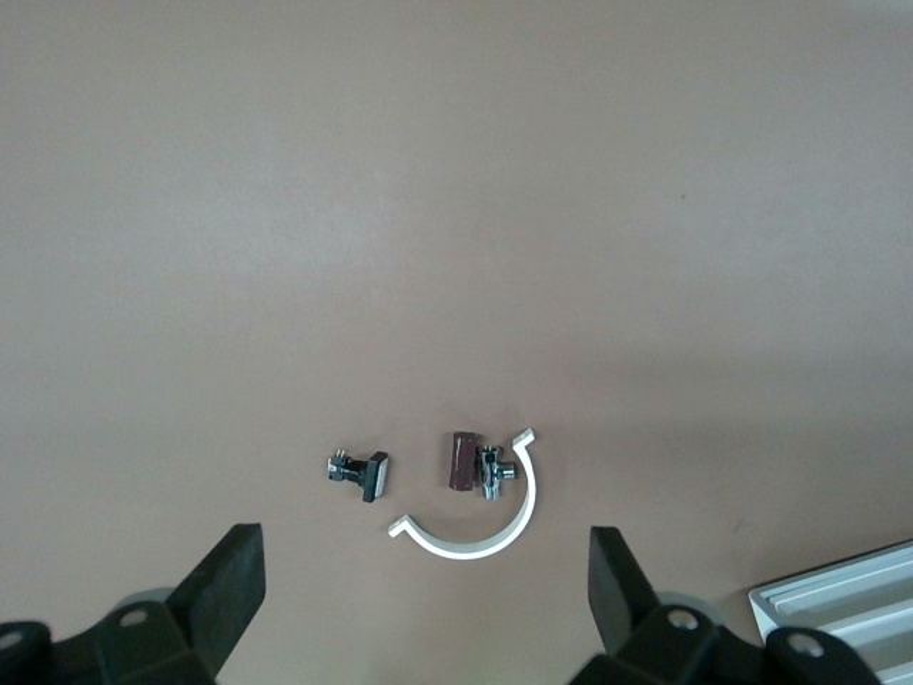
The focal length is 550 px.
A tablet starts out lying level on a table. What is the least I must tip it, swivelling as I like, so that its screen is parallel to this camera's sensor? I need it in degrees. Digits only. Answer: 7
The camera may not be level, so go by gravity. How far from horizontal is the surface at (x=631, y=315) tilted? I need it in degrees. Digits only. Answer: 0
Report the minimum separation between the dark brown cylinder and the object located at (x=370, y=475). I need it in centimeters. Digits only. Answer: 6.9
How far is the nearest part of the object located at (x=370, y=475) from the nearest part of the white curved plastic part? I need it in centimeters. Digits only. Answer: 3.8
